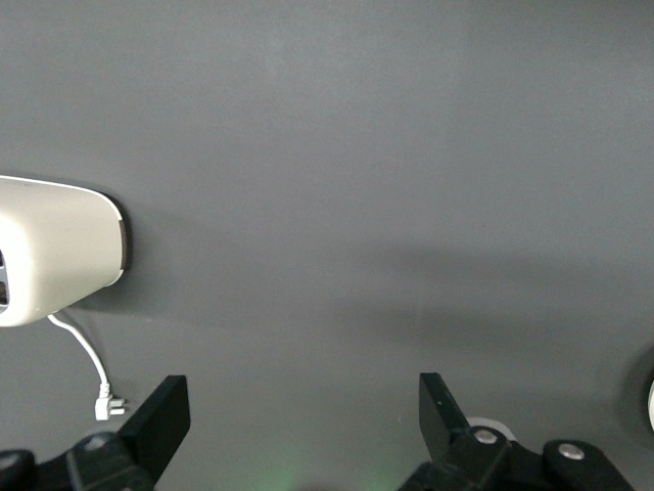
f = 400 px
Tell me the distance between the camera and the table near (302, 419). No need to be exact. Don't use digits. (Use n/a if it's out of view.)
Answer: fifty-nine centimetres
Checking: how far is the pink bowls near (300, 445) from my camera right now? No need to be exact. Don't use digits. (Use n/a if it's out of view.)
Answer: n/a
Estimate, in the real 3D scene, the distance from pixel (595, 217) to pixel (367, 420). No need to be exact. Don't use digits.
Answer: forty centimetres
